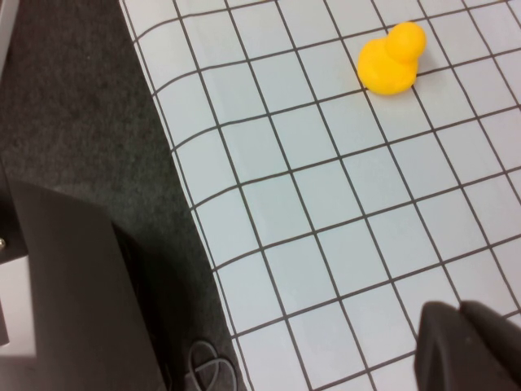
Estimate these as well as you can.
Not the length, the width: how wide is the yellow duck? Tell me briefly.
4.4 cm
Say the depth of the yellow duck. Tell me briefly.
The depth is 37.6 cm.
